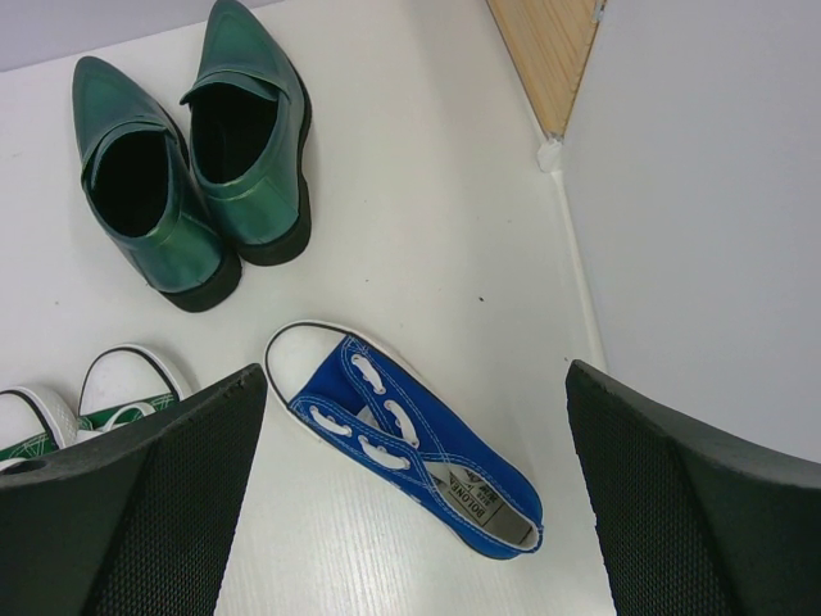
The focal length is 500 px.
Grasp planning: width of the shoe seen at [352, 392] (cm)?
7.0
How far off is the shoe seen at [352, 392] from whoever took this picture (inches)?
14.9
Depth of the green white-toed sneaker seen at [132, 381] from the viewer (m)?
0.393
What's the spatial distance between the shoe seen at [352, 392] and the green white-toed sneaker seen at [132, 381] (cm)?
17.6
